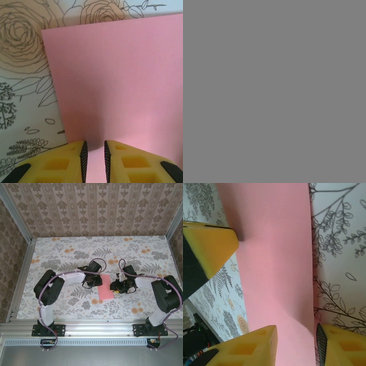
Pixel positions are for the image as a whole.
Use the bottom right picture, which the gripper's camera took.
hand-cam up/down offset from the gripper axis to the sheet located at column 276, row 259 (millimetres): up 37
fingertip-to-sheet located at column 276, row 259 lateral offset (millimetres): left 15
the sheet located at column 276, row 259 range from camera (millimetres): 105
